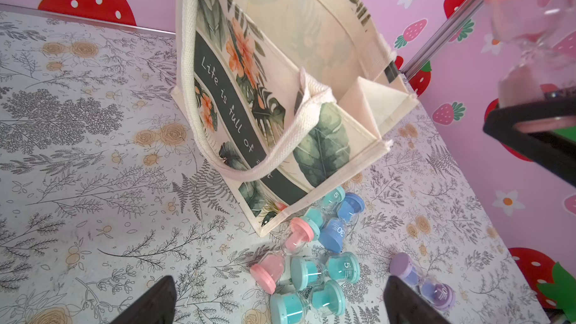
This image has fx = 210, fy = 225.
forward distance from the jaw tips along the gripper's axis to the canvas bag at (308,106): 9 centimetres
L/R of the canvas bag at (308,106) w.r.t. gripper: Right
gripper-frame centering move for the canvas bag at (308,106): 2 centimetres right and 5 centimetres up
